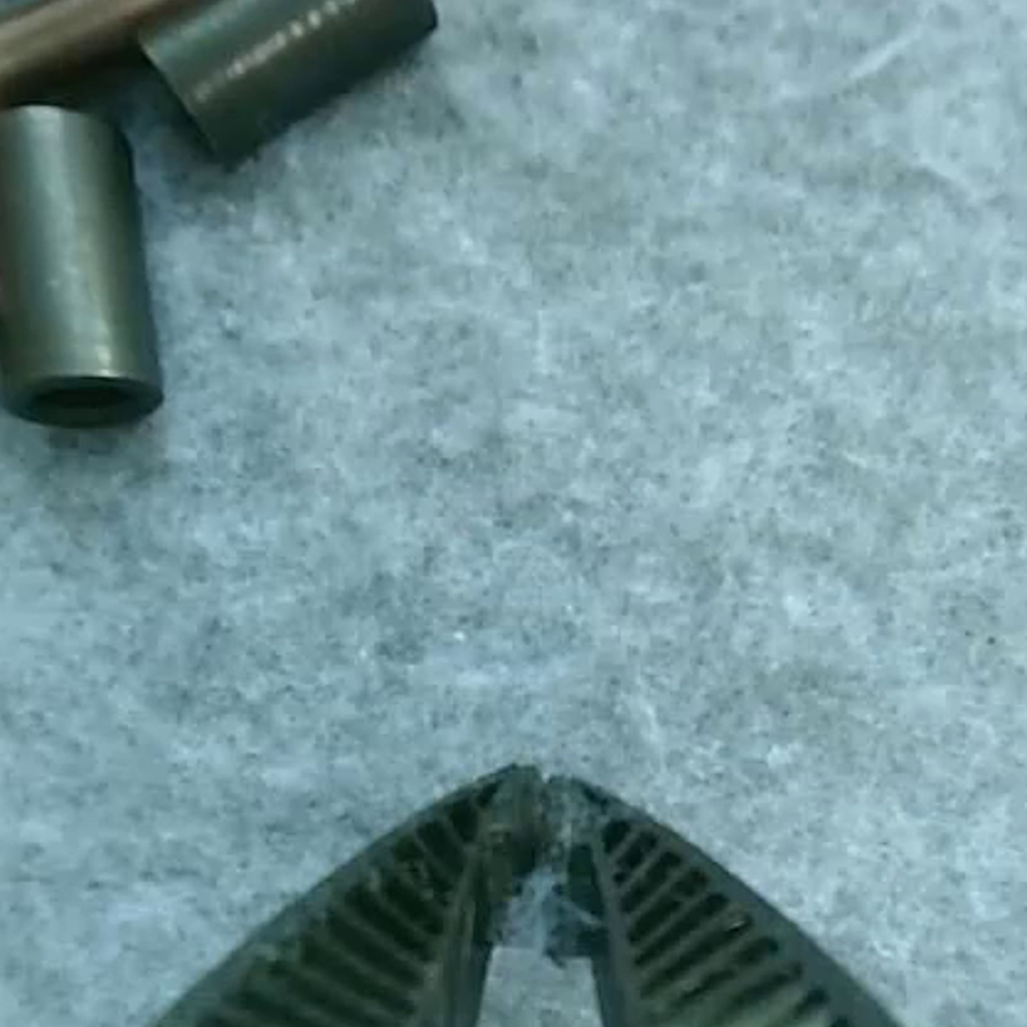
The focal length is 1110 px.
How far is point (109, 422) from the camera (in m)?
0.142
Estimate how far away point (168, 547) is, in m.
0.141
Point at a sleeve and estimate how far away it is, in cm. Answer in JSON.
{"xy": [70, 264], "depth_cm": 13.2}
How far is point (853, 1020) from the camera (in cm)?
8.8
